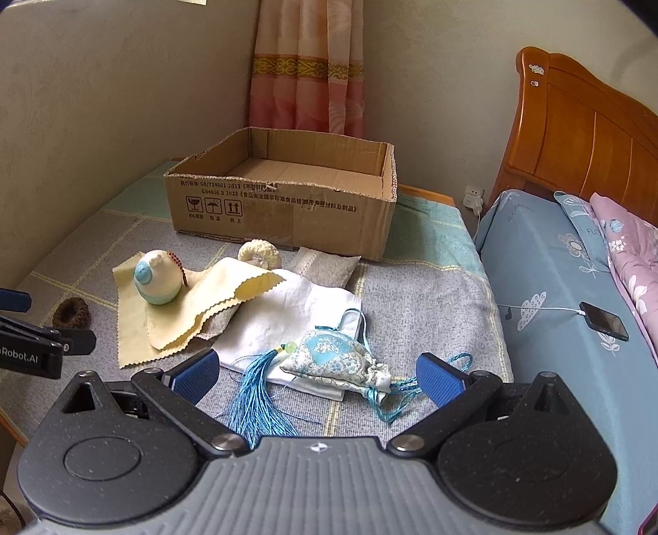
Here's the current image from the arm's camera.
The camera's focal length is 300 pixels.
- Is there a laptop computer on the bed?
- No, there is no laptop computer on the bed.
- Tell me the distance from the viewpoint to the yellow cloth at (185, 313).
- 23.3 cm
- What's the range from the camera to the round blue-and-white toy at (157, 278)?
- 22.9 cm
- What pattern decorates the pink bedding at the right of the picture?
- A floral pattern
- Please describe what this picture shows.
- The picture shows robotic gripper equipment in front of a cloth-covered surface holding an open cardboard box, folded cloths, a rounded ornament and a tasselled pouch, with a bed to the right.
